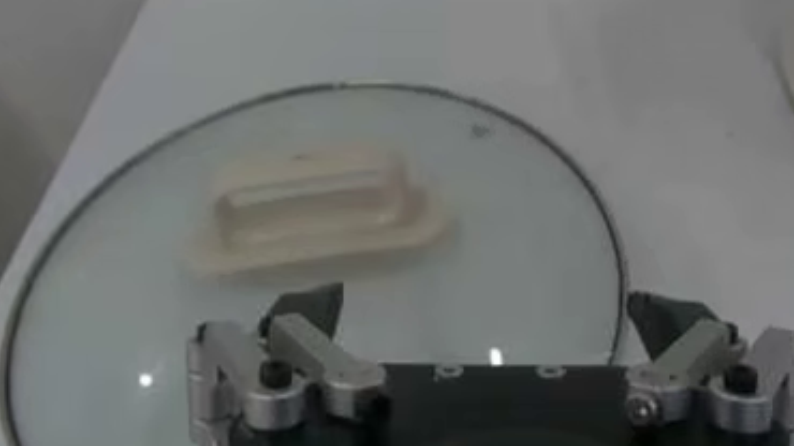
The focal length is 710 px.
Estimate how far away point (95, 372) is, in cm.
29.6
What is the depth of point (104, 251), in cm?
35.0
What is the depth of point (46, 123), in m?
0.716
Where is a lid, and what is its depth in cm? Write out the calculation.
Pixel: (496, 292)
Endpoints: (0, 402), (578, 172)
Apparent size = sqrt((578 - 0)^2 + (402 - 172)^2) = 622 px
True size ≈ 28.7 cm
Distance = focal length * true size / apparent size = 710 * 28.7 / 622 = 32.8 cm
